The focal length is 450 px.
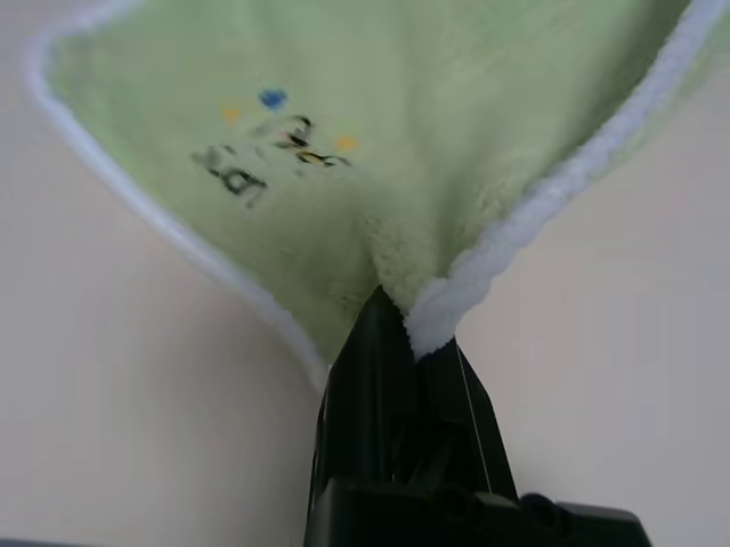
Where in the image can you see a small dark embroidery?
(267, 154)

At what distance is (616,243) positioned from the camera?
15.0 centimetres

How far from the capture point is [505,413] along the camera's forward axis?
0.138 metres

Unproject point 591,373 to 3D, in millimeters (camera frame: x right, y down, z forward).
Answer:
(70, 30, 139)

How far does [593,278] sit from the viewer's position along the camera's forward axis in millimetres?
148

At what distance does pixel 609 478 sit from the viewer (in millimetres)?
131

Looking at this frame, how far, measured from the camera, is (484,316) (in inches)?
5.88

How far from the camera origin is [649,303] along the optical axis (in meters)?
0.144

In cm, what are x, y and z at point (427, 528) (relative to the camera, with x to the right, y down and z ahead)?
(0.8, 3.2, 5.7)

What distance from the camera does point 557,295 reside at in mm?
147

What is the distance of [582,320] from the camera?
0.145 meters
